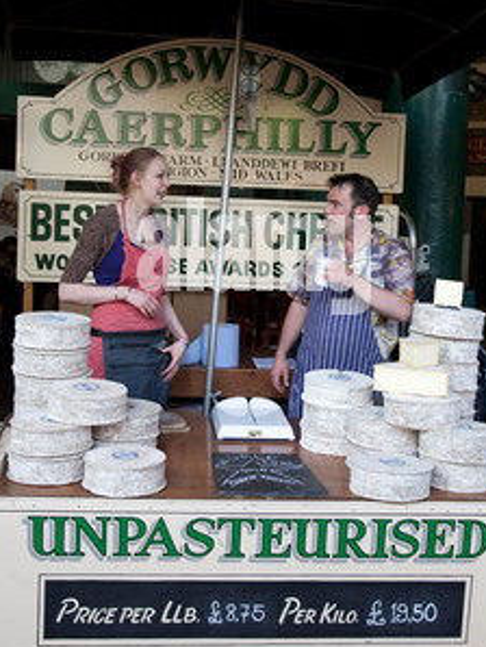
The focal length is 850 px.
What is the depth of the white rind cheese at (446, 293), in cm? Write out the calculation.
Opposite edges: (433, 293), (464, 293)
Physical size: about 11.4 cm
Size in the image = 464 - 433 = 31 px
Distance from the camera = focal length * physical size / size in the image = 850 * 11.4 / 31 = 312.6 cm
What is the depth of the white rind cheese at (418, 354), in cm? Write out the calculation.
Opposite edges: (398, 352), (439, 352)
Physical size: about 14.0 cm
Size in the image = 439 - 398 = 41 px
Distance from the camera = focal length * physical size / size in the image = 850 * 14.0 / 41 = 290.2 cm
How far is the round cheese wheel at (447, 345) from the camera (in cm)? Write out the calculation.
Opposite edges: (409, 336), (479, 351)
Physical size: about 26.1 cm
Size in the image = sqrt((479 - 409)^2 + (351 - 336)^2) = 72 px
Distance from the camera = focal length * physical size / size in the image = 850 * 26.1 / 72 = 308.1 cm
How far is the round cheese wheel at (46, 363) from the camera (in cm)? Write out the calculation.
Opposite edges: (12, 363), (87, 364)
Physical size: about 25.2 cm
Size in the image = sqrt((87 - 12)^2 + (364 - 363)^2) = 75 px
Distance from the camera = focal length * physical size / size in the image = 850 * 25.2 / 75 = 285.6 cm
